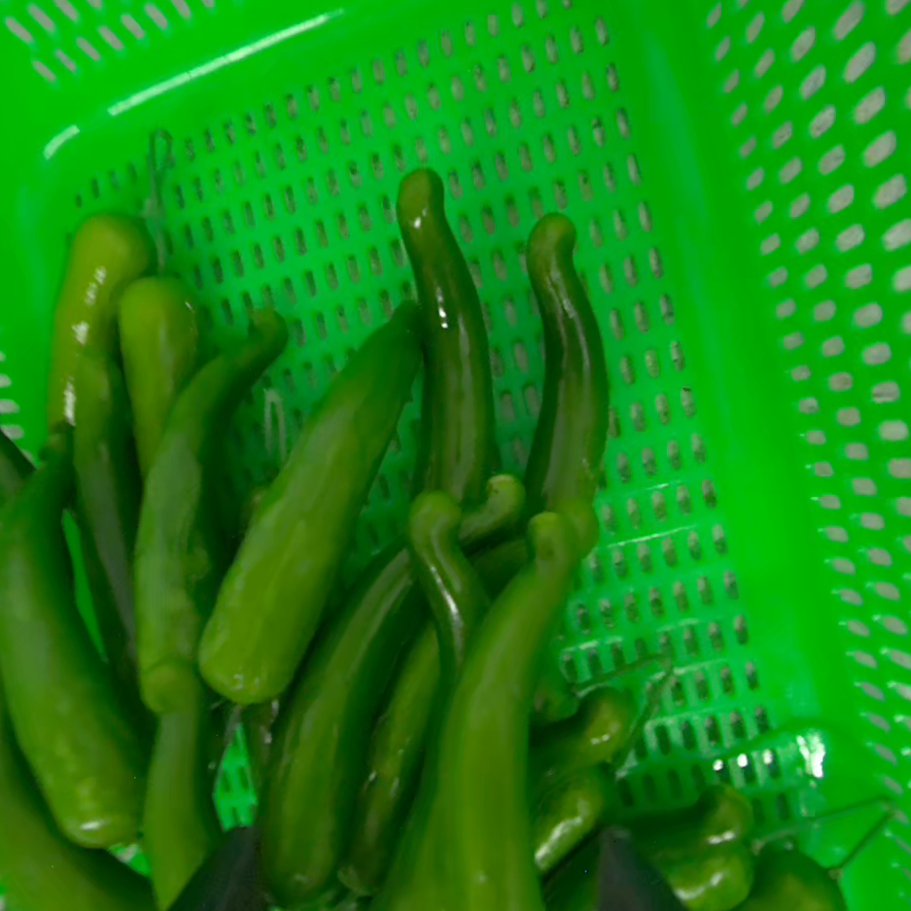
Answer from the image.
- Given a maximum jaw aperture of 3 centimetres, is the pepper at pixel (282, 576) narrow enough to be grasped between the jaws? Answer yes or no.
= yes
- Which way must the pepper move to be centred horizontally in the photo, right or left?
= right
